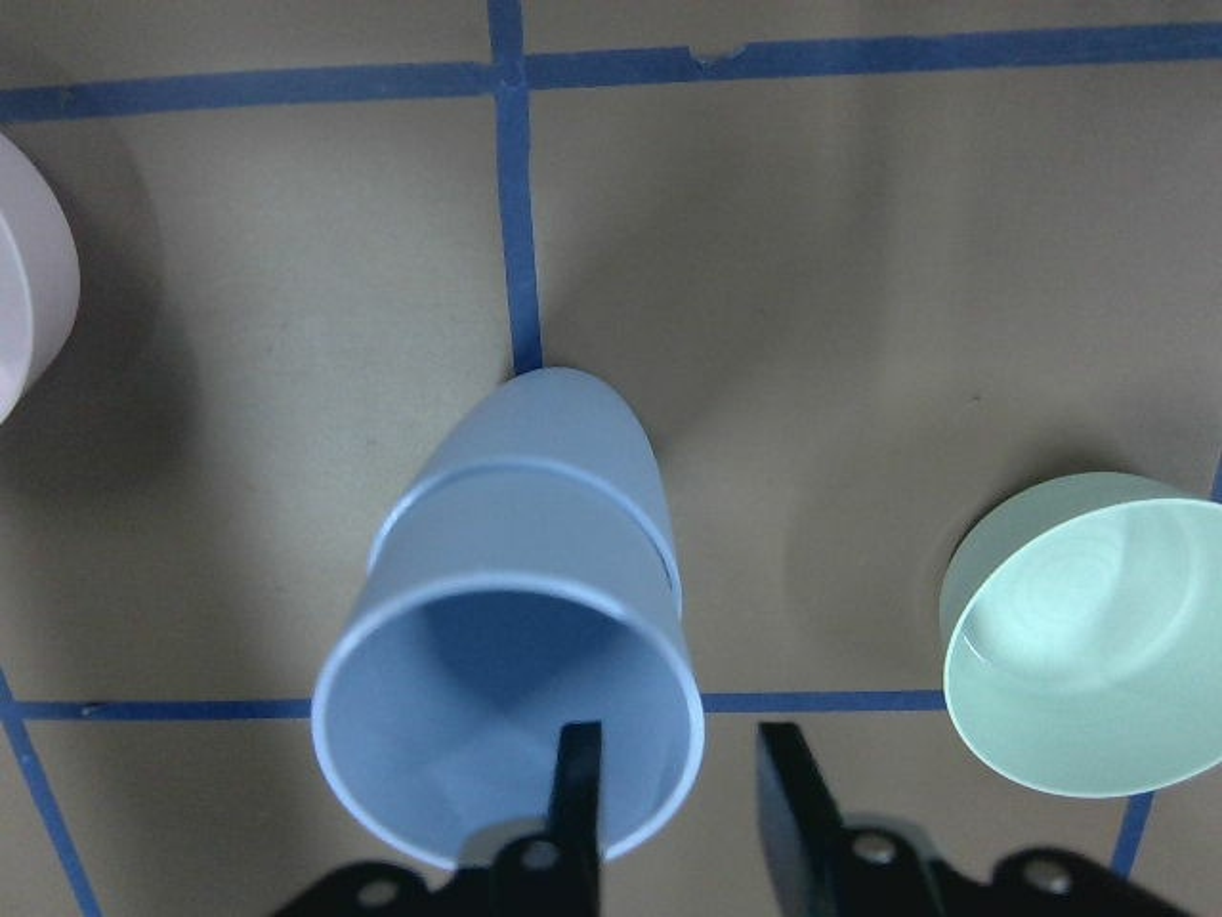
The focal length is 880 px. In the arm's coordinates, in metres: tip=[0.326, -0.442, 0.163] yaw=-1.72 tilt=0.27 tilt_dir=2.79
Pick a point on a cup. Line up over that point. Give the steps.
Cup: at (1079, 593)
Spot straight below the gripper: (680, 722)
Error right in the image: about 0.152 m
Error up in the image: about -0.054 m, after correcting for the viewing angle (in raw pixels, the point is above the landing spot)
Image right, in the arm's axes = (cos(yaw), sin(yaw)) = (cos(-1.72), sin(-1.72)) = (-0.149, -0.989)
Image up, in the arm's axes = (-sin(yaw), cos(yaw)) = (0.989, -0.149)
Move = error right * image right + error up * image up = 0.152 * (-0.149, -0.989) + (-0.054) * (0.989, -0.149) = (-0.076, -0.142) m
Target = tip + move = (0.326, -0.442) + (-0.076, -0.142) = (0.250, -0.584) m
Distance to move = sqrt((-0.076)^2 + (-0.142)^2) = 0.161 m
Lined up to begin with (within 0.02 m)? 0.161 >= 0.02, so no
